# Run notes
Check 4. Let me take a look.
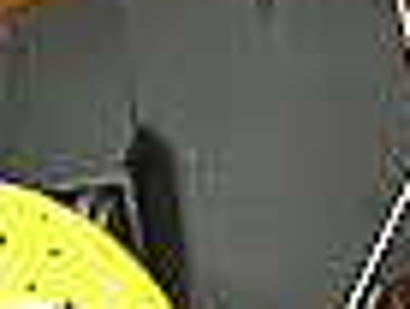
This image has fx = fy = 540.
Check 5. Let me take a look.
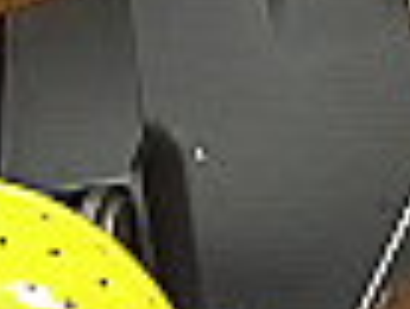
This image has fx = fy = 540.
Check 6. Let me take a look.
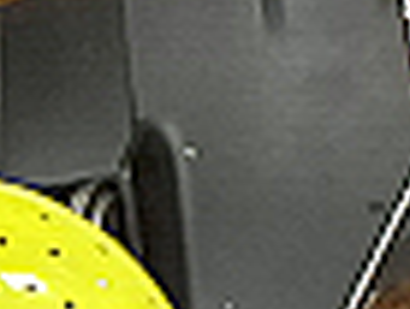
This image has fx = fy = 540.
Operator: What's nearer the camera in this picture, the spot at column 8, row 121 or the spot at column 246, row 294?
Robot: spot at column 246, row 294
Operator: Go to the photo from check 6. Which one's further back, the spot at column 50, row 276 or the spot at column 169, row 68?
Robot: spot at column 169, row 68
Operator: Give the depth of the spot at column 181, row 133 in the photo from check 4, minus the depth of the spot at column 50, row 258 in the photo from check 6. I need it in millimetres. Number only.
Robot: 337
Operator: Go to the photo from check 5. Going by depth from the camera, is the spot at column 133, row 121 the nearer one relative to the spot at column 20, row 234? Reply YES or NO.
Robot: NO
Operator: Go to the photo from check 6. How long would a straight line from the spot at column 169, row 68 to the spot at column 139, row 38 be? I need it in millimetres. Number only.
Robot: 44
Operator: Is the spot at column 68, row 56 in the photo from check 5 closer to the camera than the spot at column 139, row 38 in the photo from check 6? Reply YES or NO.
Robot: NO
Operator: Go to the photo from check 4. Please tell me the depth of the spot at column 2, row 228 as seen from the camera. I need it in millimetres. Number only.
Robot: 138
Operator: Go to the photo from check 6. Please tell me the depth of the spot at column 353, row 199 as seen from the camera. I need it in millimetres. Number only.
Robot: 416
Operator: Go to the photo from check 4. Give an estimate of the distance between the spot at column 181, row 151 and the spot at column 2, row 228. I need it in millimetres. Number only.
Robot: 337
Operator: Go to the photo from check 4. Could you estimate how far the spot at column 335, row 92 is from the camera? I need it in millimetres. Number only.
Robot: 447
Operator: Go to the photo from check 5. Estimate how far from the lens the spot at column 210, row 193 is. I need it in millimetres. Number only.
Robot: 456
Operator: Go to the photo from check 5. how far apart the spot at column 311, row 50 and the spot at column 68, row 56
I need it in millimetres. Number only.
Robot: 270
